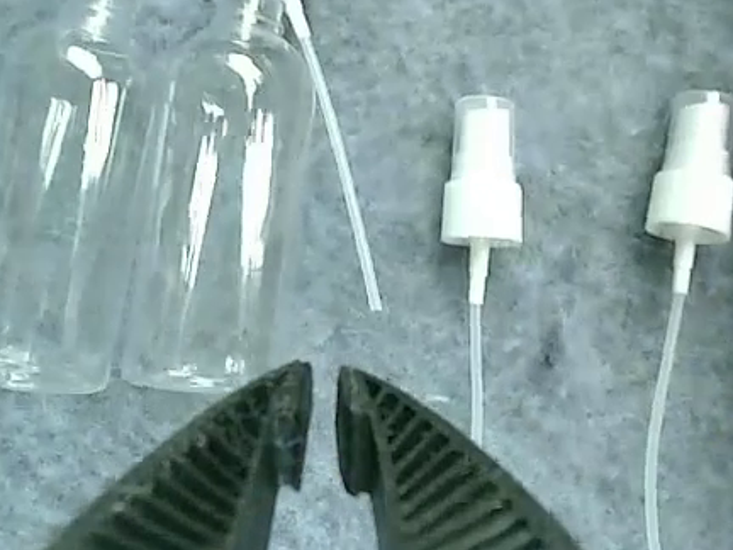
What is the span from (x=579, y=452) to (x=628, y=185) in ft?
0.265

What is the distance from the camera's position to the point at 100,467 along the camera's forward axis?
22.1 centimetres

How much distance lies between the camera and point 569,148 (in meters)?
0.230

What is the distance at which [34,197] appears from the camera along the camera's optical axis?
225 millimetres

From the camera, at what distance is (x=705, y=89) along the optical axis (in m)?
0.232

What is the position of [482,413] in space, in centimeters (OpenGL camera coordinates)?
(3.4, -4.0, -22.5)

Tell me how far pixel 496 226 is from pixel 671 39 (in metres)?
0.088

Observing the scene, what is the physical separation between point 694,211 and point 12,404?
19.8 cm

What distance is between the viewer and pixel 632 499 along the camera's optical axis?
0.224 m

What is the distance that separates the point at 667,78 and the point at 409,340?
11.3cm

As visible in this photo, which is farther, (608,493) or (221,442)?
(608,493)

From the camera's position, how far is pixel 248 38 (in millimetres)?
230

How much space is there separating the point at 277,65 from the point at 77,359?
104 mm

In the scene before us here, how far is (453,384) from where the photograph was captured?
22.5cm

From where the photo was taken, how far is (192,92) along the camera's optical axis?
229 mm

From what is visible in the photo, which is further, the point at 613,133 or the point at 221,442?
the point at 613,133

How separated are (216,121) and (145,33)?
34mm

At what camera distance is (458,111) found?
0.221 metres

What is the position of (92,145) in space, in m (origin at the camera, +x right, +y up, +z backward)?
(-0.081, 0.038, -0.226)

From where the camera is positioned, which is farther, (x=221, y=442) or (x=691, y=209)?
(x=691, y=209)

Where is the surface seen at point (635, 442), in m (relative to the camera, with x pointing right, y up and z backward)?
(0.079, -0.049, -0.225)
